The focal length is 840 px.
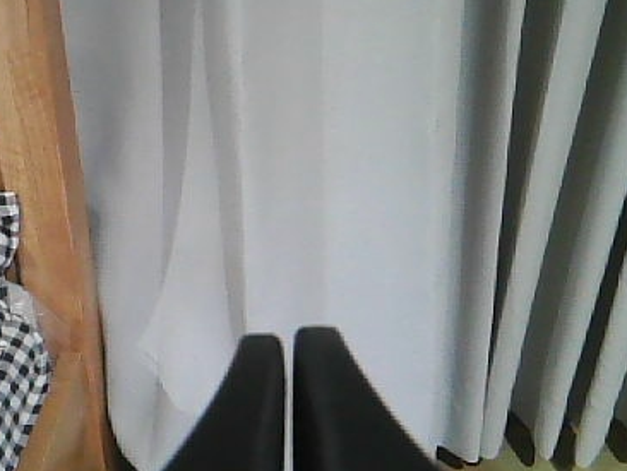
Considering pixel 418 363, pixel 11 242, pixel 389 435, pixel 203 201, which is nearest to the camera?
pixel 389 435

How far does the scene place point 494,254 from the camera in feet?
3.638

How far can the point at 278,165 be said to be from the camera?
35.15 inches

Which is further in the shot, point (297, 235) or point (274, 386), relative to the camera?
point (297, 235)

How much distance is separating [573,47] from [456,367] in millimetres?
480

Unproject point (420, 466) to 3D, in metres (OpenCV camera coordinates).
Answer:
(0.010, 0.022, 0.085)

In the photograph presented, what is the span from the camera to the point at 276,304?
0.959 meters

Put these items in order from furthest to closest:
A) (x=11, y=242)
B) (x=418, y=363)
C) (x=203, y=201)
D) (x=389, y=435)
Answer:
(x=418, y=363) > (x=203, y=201) > (x=11, y=242) > (x=389, y=435)

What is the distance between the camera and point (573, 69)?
38.61 inches

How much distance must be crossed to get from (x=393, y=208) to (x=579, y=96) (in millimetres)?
269

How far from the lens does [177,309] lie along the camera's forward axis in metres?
0.985

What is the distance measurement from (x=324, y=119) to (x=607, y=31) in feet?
1.217

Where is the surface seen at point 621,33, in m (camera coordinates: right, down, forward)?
(0.357, -0.236, 0.994)

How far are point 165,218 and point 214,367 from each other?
0.184m

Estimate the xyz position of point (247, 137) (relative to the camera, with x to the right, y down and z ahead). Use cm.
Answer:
(-6.6, -9.9, 85.6)

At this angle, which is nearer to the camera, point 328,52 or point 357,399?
point 357,399

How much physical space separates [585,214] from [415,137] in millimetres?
324

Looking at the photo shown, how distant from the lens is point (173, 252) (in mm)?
968

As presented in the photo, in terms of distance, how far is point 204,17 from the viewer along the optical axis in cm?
84.3

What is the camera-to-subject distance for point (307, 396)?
0.328ft

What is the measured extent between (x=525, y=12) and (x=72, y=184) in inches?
21.14

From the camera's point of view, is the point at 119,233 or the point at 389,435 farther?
the point at 119,233

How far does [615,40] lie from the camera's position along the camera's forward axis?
1.002 metres
